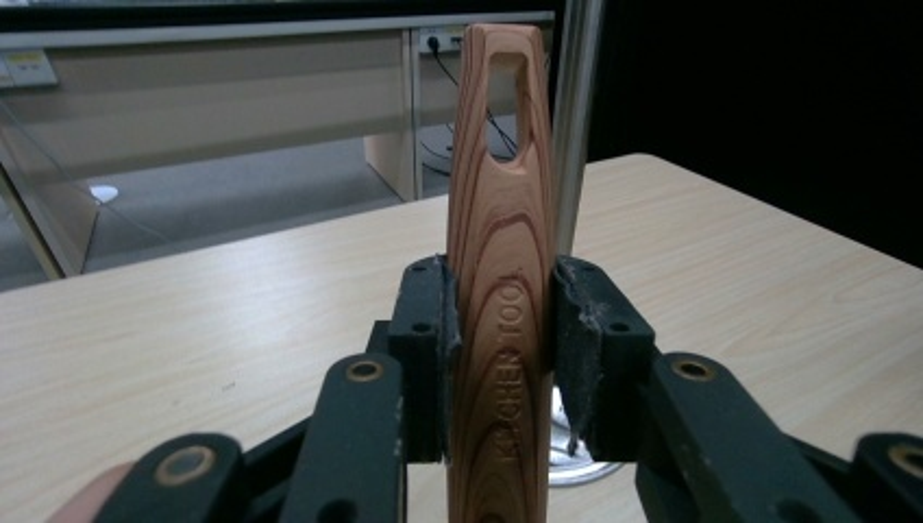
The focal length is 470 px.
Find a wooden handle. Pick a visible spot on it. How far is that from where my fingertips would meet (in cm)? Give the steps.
Where the fingertips would meet: at (501, 293), depth ≈ 11.4 cm
Wooden handle: at (501, 221), depth ≈ 9.6 cm
Forward = object depth - fingertip depth = 9.6 - 11.4 = -1.8 cm
Right of the fingertips ≈ -0.1 cm
Down from the fingertips ≈ -1.6 cm
Distance = √(forward² + right² + down²) = √((-1.8)² + (-0.1)² + (-1.6)²) = 2.4 cm
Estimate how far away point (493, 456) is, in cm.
9.9
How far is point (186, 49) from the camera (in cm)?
142.9
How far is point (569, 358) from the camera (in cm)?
9.1
